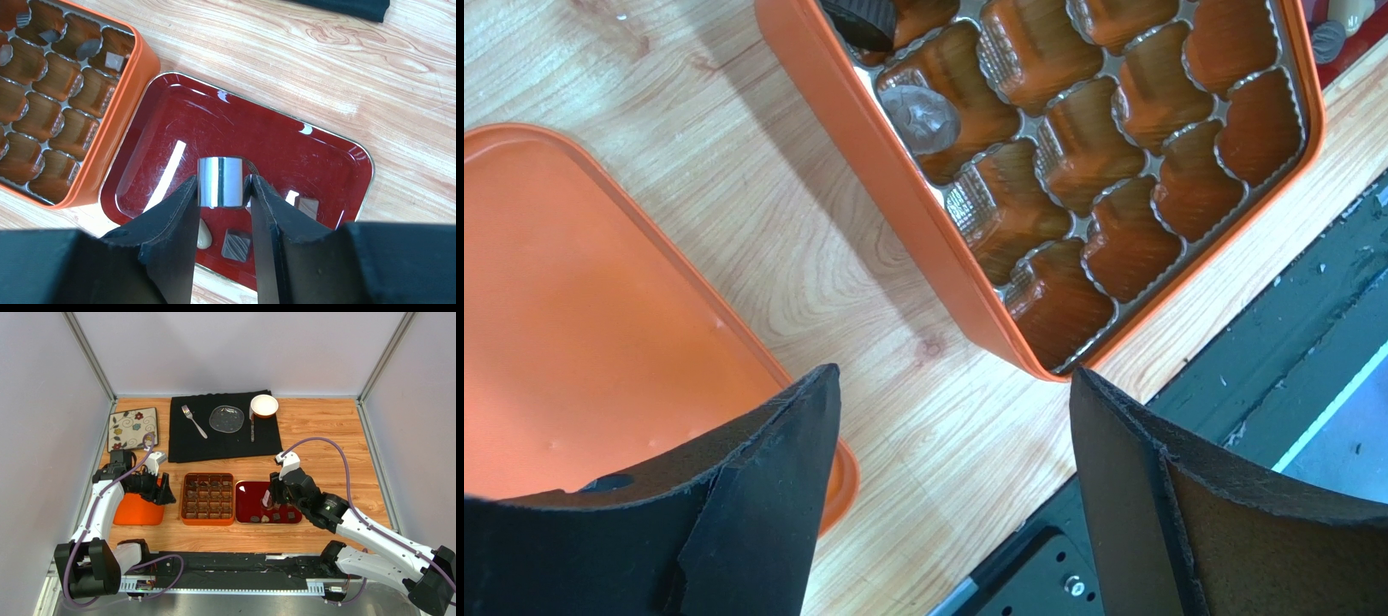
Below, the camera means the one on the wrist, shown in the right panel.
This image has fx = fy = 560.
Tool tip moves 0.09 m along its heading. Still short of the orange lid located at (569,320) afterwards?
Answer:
No.
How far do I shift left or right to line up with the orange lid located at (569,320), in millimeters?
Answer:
left: 133
